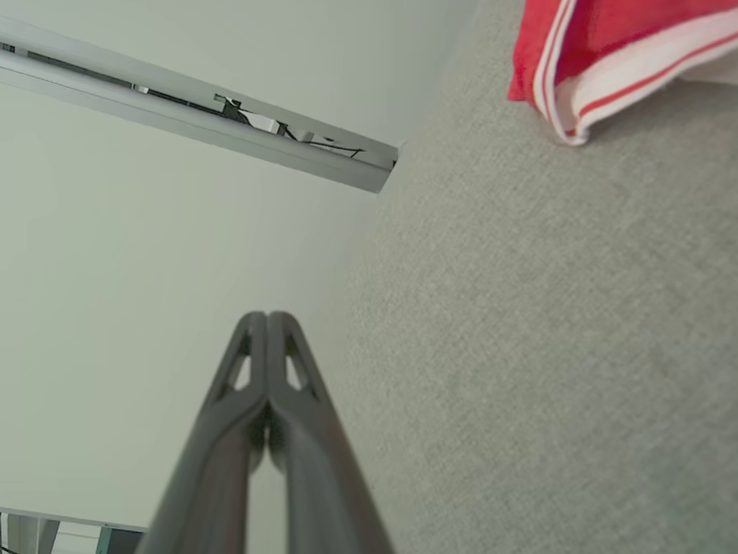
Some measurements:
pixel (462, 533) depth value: 20.1 cm
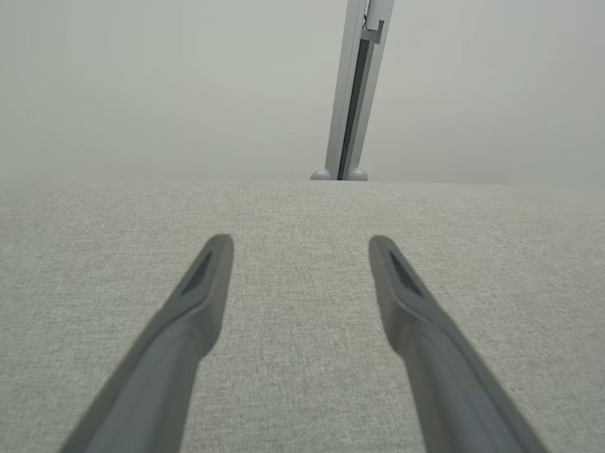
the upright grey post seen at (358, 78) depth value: 63.6 cm
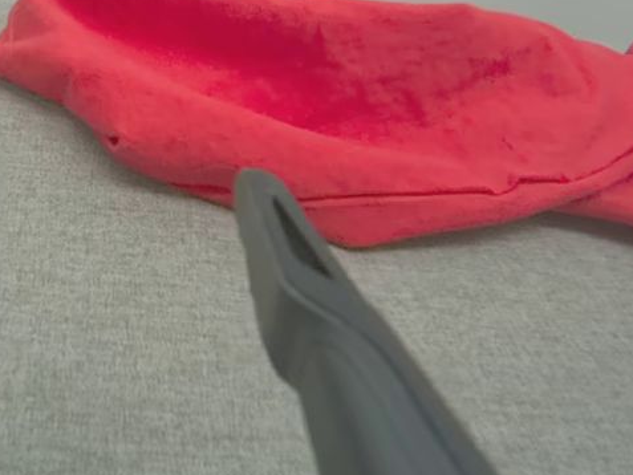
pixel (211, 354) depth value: 17.7 cm
